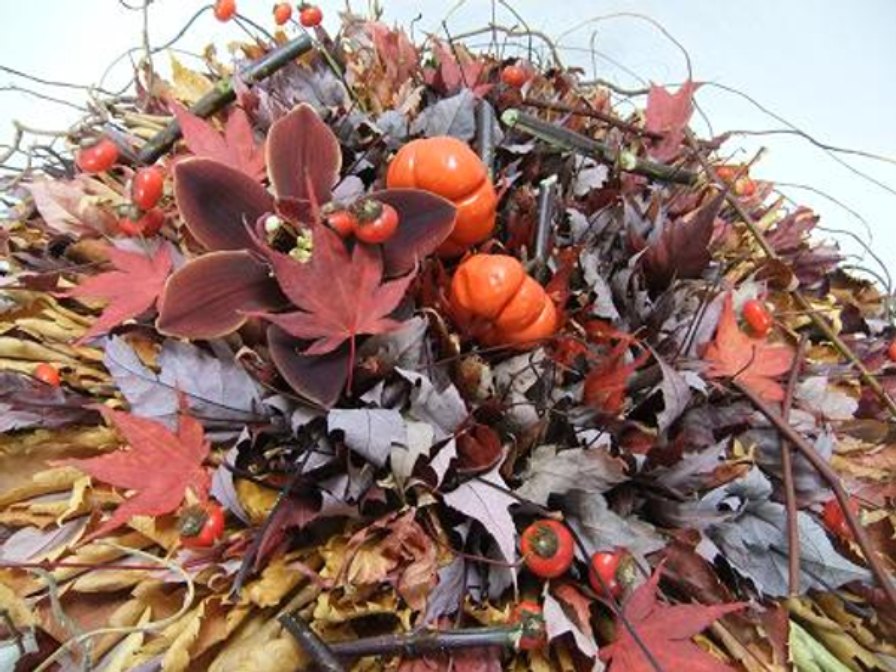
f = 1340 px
the thin twig at pixel (790, 474) depth value: 45 cm.
the orange pumpkin-shaped fruit at pixel (450, 184) depth value: 47 cm.
the purple-red maple leaf at pixel (336, 293) depth value: 44 cm.
the green stem segment at pixel (429, 642) depth value: 41 cm.
the surface at (87, 533) depth value: 44 cm.
the surface at (490, 517) depth value: 42 cm.
